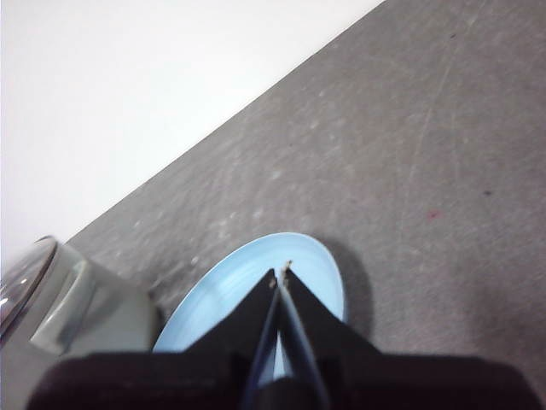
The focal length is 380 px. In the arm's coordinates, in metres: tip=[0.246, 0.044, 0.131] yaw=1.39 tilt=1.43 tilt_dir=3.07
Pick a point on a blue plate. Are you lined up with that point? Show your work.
Blue plate: pixel (316, 256)
Where the gripper would land if lowered straight down: below the image
Gap right in the image ≈ -0.037 m
Gap up in the image ≈ 0.137 m
Image right, in the arm's axes = (cos(yaw), sin(yaw)) = (cos(1.39), sin(1.39)) = (0.180, 0.984)
Image up, in the arm's axes = (-sin(yaw), cos(yaw)) = (-0.984, 0.180)
Move = gap right × image right + gap up × image up = -0.037 × (0.180, 0.984) + 0.137 × (-0.984, 0.180) = (-0.141, -0.012) m
Goal = tip + move = (0.246, 0.044) + (-0.141, -0.012) = (0.105, 0.032) m
Distance to move = √((-0.141)² + (-0.012)²) = 0.142 m
Lined up (within 0.02 m)? 0.142 ≥ 0.02, so no
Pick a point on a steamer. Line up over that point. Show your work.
Steamer: pixel (78, 311)
Where the gripper would land if lowered straight down: below the image
Gap right in the image ≈ -0.193 m
Gap up in the image ≈ 0.102 m
Image right, in the arm's axes = (cos(yaw), sin(yaw)) = (cos(1.39), sin(1.39)) = (0.180, 0.984)
Image up, in the arm's axes = (-sin(yaw), cos(yaw)) = (-0.984, 0.180)
Move = gap right × image right + gap up × image up = -0.193 × (0.180, 0.984) + 0.102 × (-0.984, 0.180) = (-0.135, -0.172) m
Goal = tip + move = (0.246, 0.044) + (-0.135, -0.172) = (0.111, -0.128) m
Distance to move = √((-0.135)² + (-0.172)²) = 0.219 m
Lined up already (within 0.02 m)? 0.219 ≥ 0.02, so no
